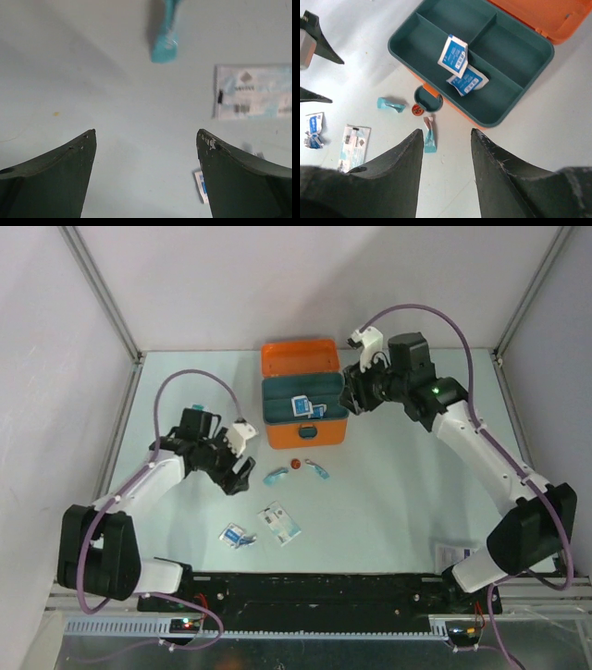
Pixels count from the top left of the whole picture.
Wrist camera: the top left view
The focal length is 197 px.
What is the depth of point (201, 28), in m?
0.201
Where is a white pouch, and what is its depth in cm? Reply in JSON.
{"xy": [258, 91], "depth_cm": 21.8}
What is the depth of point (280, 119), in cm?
23.0
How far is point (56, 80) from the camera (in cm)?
20.2
